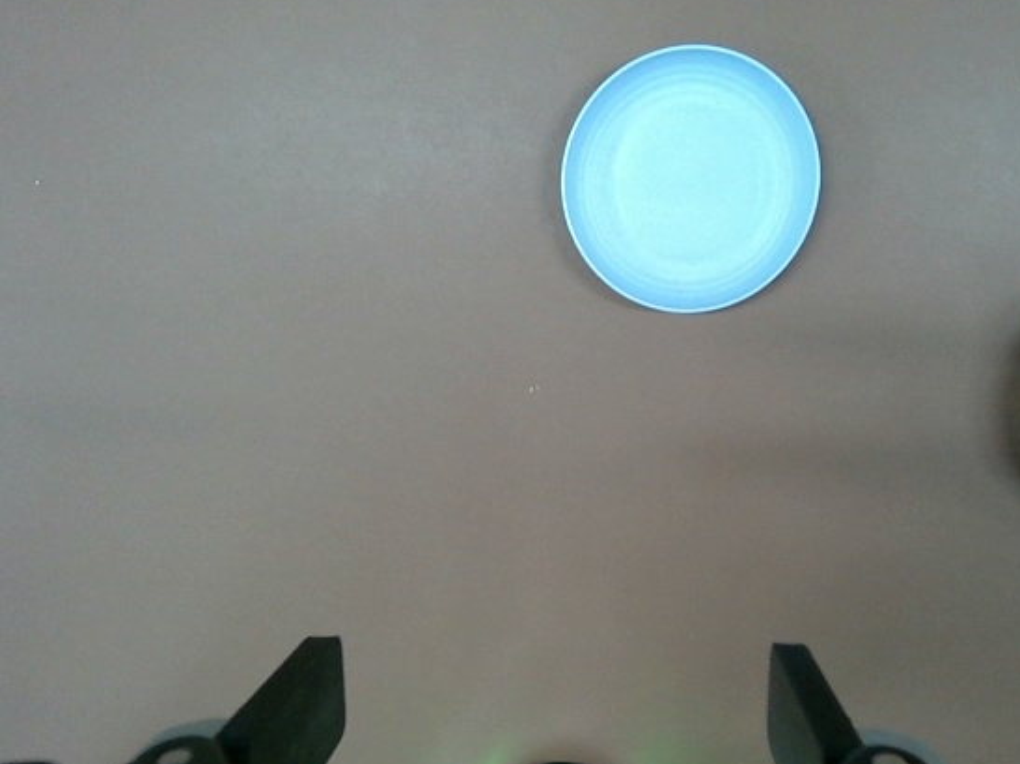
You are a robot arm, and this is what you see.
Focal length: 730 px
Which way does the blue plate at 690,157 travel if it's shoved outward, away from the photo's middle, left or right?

right

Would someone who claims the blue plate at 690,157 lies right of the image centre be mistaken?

no

